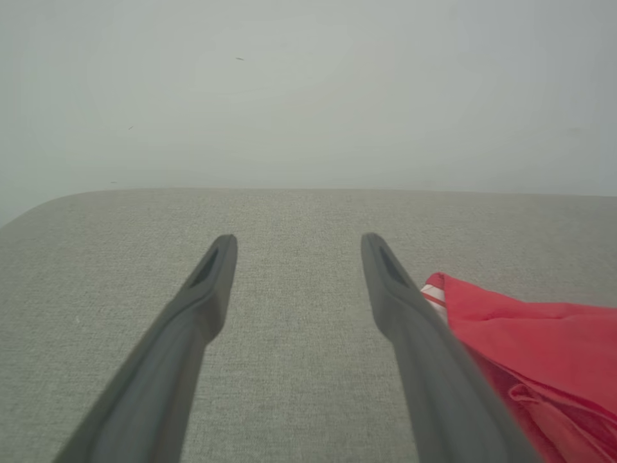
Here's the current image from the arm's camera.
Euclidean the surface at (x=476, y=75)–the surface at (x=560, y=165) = 0.285m
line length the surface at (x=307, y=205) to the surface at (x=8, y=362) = 0.308m
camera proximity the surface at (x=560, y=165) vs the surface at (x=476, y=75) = the surface at (x=476, y=75)
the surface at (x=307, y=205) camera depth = 0.404m
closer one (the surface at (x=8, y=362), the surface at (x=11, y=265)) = the surface at (x=8, y=362)
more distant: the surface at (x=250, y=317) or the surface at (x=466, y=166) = the surface at (x=466, y=166)
